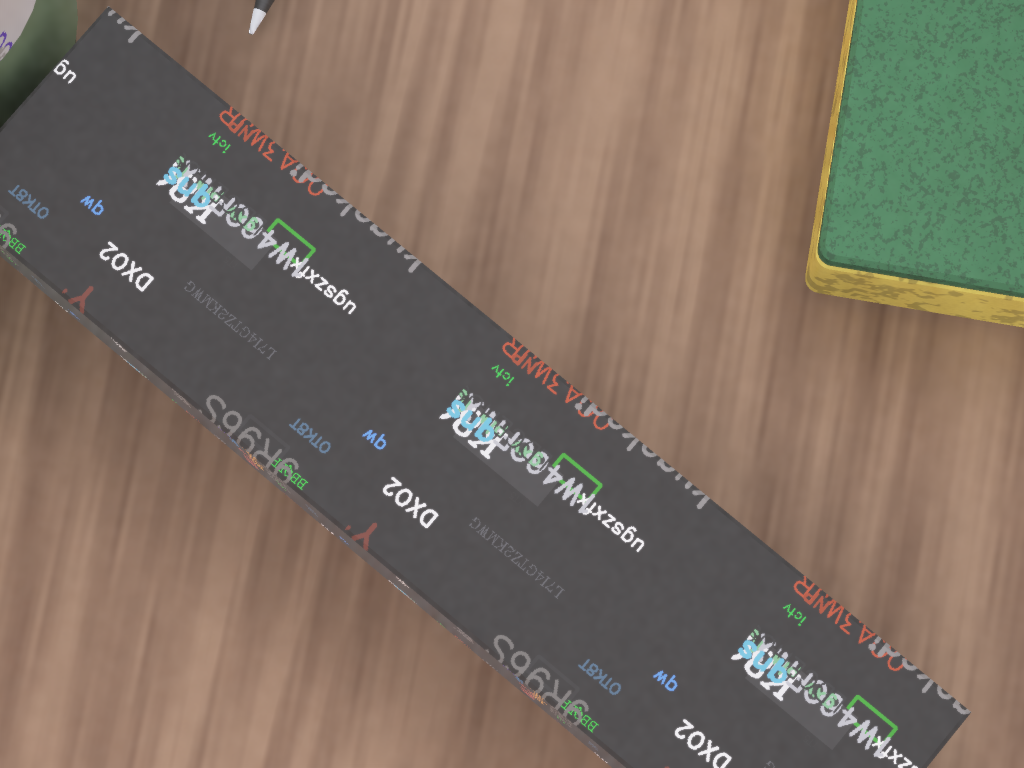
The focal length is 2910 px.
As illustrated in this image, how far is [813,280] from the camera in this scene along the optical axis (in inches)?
21.68

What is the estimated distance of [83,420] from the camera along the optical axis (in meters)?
0.558

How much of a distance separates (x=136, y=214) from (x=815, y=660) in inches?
5.73

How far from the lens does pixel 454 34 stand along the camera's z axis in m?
0.570

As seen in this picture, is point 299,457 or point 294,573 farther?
point 294,573

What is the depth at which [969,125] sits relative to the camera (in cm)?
53.3

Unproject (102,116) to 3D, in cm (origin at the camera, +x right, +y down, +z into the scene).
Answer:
(-7.4, -4.9, 52.9)

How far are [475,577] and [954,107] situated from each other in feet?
0.404

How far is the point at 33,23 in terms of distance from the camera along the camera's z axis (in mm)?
534

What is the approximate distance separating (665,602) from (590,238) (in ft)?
0.274

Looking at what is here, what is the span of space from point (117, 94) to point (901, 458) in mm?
162

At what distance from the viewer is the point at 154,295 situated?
524mm

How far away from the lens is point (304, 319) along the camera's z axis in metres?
0.523

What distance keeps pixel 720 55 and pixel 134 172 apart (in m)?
0.119

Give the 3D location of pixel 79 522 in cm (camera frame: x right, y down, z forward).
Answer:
(-8.2, 2.6, 55.5)

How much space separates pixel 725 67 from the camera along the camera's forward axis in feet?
1.864

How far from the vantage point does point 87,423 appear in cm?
55.8

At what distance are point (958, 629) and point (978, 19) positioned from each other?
114mm

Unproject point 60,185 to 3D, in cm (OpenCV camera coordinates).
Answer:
(-8.2, -3.6, 52.7)
